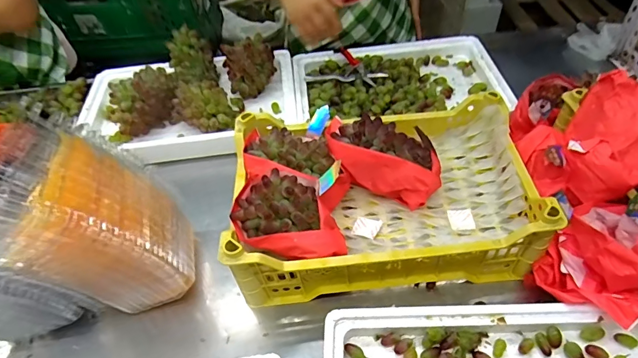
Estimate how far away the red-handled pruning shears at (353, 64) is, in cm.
90.0
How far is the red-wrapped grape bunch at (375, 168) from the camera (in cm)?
65.8
